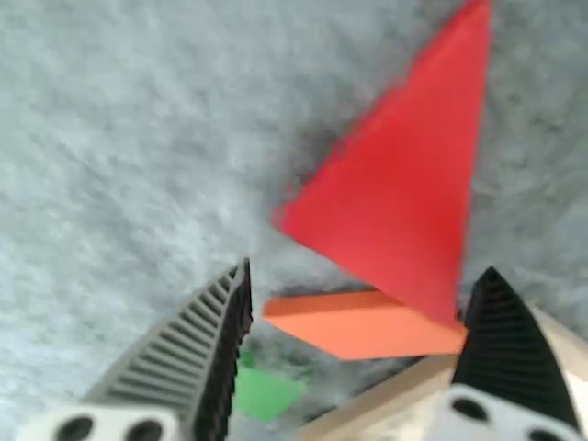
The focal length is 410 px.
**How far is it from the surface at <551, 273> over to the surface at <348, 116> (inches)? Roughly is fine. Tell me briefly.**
approx 3 inches

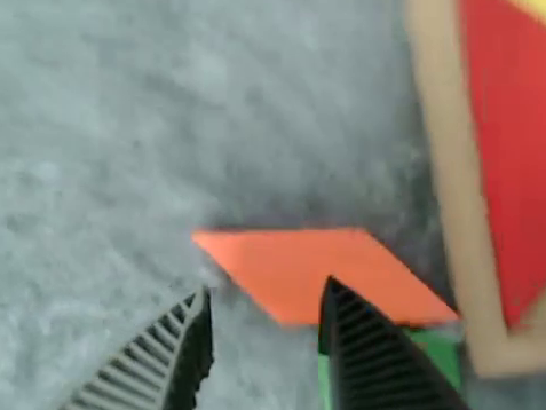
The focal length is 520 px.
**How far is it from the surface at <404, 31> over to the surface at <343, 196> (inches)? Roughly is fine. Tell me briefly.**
approx 2 inches

